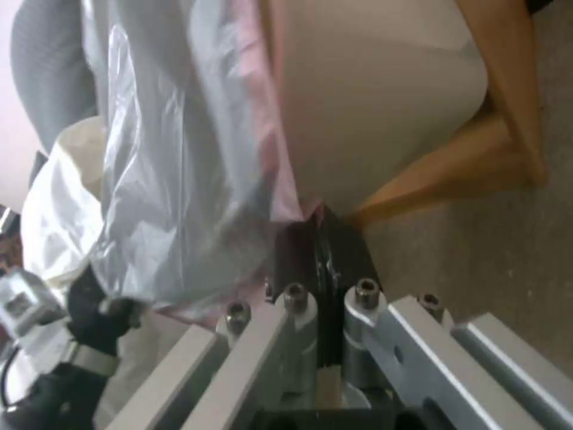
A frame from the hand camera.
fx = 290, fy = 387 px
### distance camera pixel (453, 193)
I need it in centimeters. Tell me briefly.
From the viewpoint of this photo, pixel (453, 193) is 58.8cm away.

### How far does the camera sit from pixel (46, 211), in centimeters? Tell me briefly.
In camera coordinates, pixel (46, 211) has a depth of 37.6cm.

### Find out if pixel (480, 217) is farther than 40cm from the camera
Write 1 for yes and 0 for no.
1

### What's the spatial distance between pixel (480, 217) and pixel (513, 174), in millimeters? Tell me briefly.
The straight-line distance between pixel (480, 217) and pixel (513, 174) is 81mm.

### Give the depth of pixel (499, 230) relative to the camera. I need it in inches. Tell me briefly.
The camera sees pixel (499, 230) at a depth of 20.6in.

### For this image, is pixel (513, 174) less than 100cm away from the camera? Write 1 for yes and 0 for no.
1

